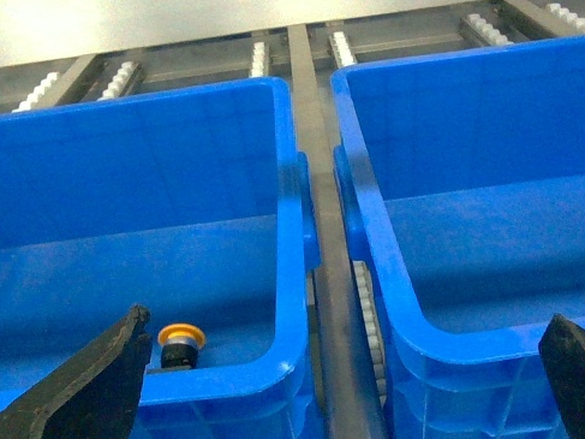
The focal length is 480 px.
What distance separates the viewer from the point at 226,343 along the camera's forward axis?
425 millimetres

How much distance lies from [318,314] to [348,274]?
56mm

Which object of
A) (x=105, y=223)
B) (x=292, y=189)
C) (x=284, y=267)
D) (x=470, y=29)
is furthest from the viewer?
(x=470, y=29)

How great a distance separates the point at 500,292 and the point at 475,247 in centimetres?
5.7

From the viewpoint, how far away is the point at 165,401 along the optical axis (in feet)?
0.67

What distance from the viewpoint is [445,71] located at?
44.5 cm

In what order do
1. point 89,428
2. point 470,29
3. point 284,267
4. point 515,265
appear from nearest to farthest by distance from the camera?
point 89,428
point 284,267
point 515,265
point 470,29

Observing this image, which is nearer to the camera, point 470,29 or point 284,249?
point 284,249

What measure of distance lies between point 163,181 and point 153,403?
33.4cm

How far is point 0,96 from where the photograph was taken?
108.4 centimetres

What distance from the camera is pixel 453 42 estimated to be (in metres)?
1.00

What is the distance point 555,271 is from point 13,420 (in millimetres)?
473

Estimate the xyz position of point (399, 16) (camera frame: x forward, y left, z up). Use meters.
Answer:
(1.011, -0.226, 0.428)

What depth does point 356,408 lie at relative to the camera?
1.131 ft

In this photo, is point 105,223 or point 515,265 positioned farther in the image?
point 105,223

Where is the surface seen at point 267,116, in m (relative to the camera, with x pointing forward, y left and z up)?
(0.461, 0.023, 0.098)

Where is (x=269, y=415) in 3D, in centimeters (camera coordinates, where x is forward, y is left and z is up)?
(22.4, 1.0, -9.2)

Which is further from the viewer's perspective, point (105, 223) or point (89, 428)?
point (105, 223)

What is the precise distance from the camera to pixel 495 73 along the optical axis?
450mm

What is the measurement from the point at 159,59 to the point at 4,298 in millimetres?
687

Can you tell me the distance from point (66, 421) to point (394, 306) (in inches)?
6.91

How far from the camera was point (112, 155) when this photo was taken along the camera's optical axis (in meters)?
0.49

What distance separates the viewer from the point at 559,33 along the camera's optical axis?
83.0cm
